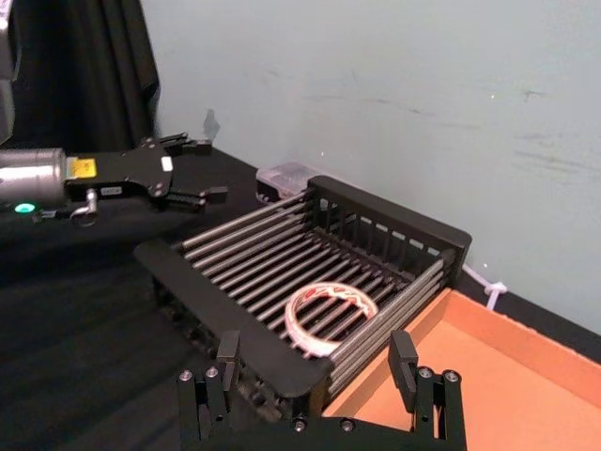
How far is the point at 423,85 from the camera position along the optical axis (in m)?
0.444

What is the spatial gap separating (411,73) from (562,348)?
33.5 cm

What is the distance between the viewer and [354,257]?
46.2cm

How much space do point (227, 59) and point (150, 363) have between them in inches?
23.33

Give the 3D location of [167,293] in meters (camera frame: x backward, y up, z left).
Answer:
(-0.378, -0.064, 0.138)

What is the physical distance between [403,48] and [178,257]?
0.359 meters

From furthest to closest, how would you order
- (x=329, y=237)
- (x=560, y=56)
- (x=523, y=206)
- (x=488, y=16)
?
1. (x=329, y=237)
2. (x=523, y=206)
3. (x=488, y=16)
4. (x=560, y=56)

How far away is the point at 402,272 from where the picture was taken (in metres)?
0.428

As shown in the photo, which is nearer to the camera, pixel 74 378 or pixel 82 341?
pixel 74 378

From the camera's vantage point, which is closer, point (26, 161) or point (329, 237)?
point (26, 161)

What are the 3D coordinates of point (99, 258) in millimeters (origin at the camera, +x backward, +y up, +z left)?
(-469, -36, 260)

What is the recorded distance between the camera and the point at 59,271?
0.444 m

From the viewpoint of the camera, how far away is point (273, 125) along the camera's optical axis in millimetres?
678

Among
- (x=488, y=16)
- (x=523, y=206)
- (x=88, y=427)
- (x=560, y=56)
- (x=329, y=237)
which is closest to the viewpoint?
(x=88, y=427)

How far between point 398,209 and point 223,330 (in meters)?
0.249

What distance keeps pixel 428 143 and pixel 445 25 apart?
0.428 feet

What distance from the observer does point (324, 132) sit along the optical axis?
59.2 centimetres

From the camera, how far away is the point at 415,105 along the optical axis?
0.461 meters

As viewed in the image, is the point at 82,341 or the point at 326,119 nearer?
the point at 82,341

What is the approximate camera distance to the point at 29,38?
868mm

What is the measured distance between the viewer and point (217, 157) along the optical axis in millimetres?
797

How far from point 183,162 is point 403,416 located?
0.647 meters

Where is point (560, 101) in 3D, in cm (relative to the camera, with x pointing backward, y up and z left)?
(-35.0, 12.3, -24.6)
